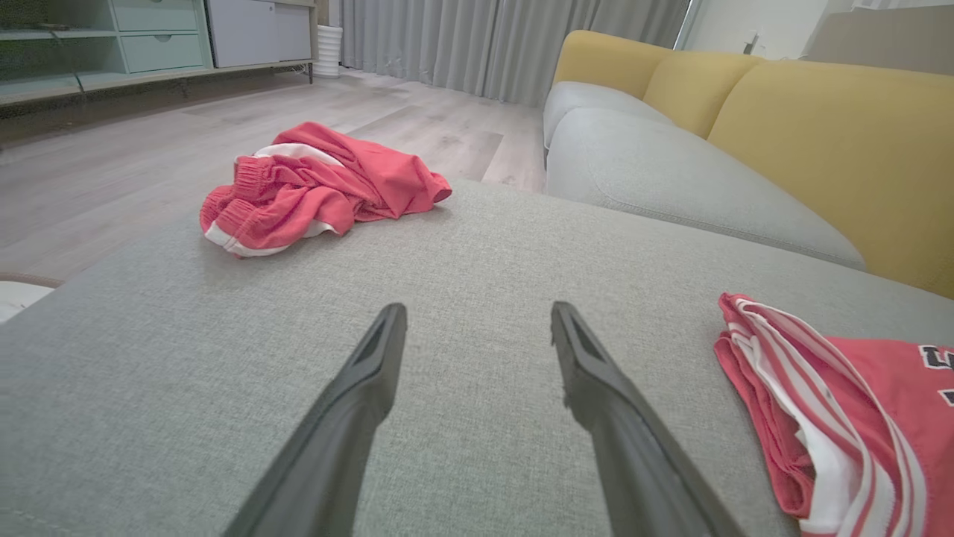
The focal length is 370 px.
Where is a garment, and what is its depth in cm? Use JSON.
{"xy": [326, 181], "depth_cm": 31.2}
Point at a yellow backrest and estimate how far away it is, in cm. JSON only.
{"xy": [839, 129], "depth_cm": 84.0}
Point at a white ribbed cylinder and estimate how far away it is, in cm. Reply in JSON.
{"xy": [329, 32], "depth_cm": 273.0}
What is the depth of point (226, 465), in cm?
16.6
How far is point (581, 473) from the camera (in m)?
0.183
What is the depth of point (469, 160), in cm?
177.6
